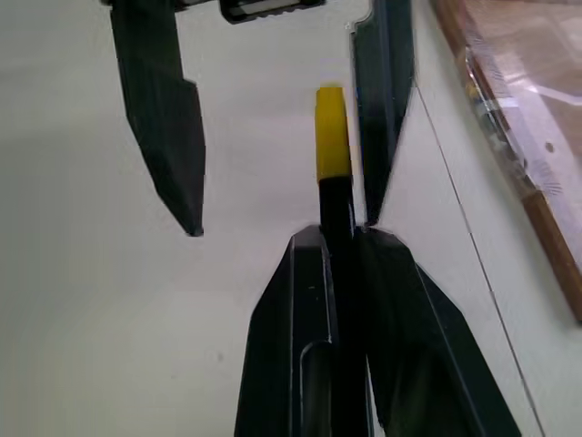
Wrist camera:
Operator: Depth of the point at (469, 145) from the viewer?
Robot: About 266 millimetres.
Operator: Estimate depth: the cap at (332, 132).
Robot: About 97 millimetres.
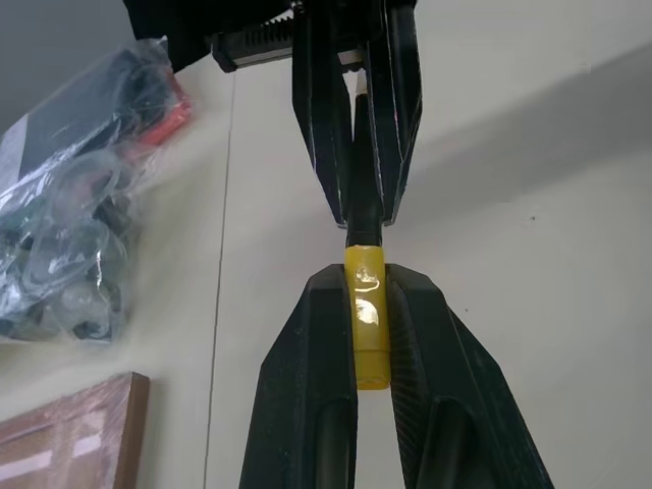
Operator: Depth of the point at (84, 176) from the viewer?
Robot: About 342 millimetres.
Operator: Estimate depth: the marker at (363, 179).
Robot: About 112 millimetres.
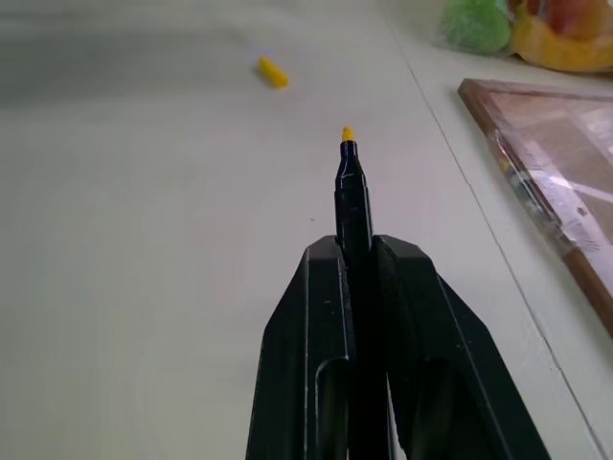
Operator: Depth of the marker at (353, 196) from the viewer?
Robot: About 100 millimetres.
Operator: Estimate depth: the point at (440, 81).
Robot: About 421 millimetres.
